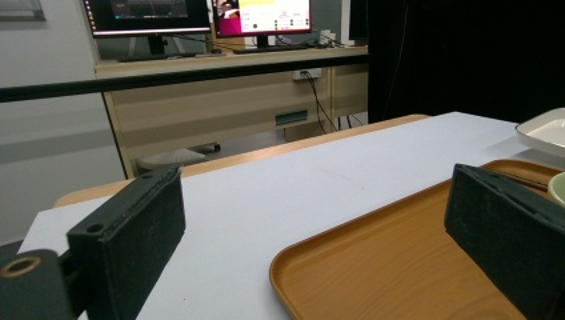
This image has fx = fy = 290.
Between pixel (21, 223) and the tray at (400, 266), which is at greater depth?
pixel (21, 223)
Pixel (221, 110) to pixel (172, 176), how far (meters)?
1.406 meters
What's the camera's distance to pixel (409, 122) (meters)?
0.690 meters
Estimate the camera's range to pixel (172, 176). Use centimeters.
9.0 centimeters
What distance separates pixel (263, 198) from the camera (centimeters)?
35.3 centimeters
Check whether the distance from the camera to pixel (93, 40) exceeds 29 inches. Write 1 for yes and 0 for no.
1
